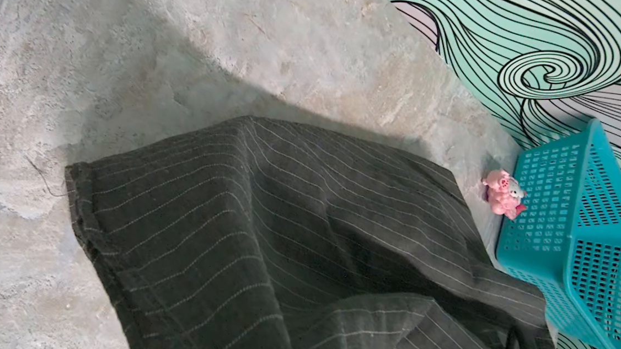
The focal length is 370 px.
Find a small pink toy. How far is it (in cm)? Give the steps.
Location: (504, 192)
Edge pixels: (485, 175), (519, 213)
Apparent size = sqrt((519 - 485)^2 + (213 - 175)^2) = 51 px
Real size: about 7.2 cm
Depth = focal length * real size / apparent size = 370 * 7.2 / 51 = 52.2 cm
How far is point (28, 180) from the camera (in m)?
0.23
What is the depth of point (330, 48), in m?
0.39
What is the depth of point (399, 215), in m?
0.33
